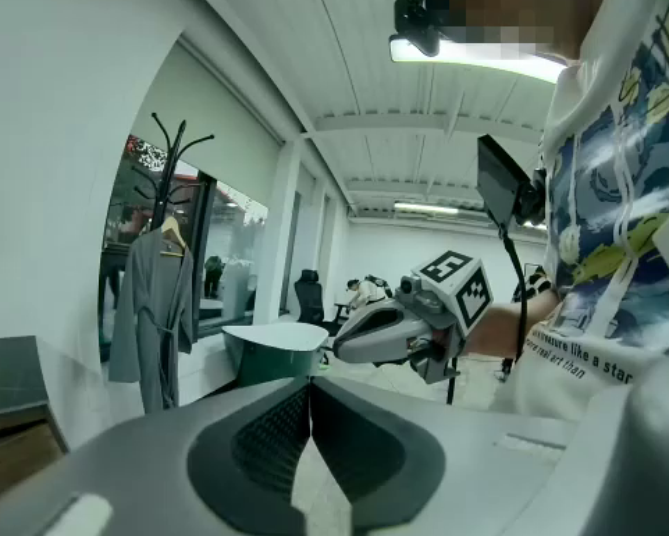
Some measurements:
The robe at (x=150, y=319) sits 590 mm from the camera.
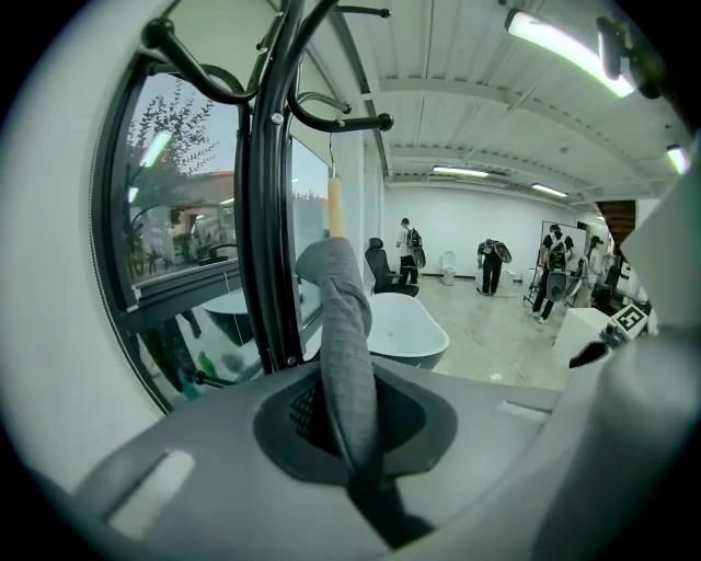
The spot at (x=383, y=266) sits 2412 mm from the camera.
